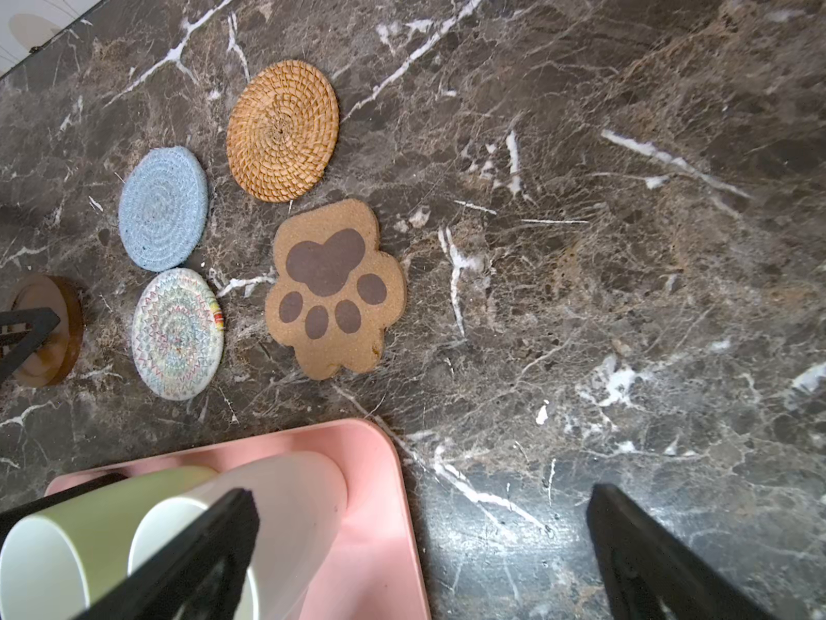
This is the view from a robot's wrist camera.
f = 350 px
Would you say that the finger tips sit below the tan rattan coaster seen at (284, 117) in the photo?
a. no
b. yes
b
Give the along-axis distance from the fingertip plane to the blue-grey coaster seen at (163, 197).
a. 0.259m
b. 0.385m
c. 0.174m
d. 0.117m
a
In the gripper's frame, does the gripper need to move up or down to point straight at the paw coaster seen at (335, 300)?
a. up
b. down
b
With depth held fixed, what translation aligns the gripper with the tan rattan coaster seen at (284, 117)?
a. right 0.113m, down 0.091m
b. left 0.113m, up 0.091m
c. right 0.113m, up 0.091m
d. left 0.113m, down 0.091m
b
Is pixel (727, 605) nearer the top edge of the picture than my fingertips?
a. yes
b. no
b
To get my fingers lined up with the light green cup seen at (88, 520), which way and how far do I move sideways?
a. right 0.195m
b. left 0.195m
b
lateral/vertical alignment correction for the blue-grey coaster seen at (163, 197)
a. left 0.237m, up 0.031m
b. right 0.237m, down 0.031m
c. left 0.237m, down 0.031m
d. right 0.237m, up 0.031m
a
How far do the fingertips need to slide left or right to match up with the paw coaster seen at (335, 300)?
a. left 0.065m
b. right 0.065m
a
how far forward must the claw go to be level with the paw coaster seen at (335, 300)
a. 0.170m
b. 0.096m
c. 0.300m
a
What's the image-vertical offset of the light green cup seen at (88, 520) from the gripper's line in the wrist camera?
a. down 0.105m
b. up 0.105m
a
